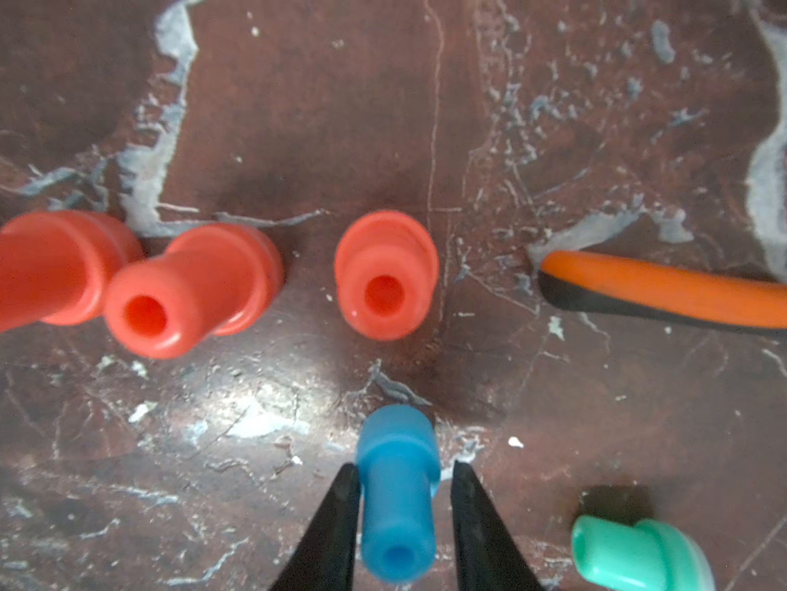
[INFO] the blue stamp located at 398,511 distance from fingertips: 0.019 m.
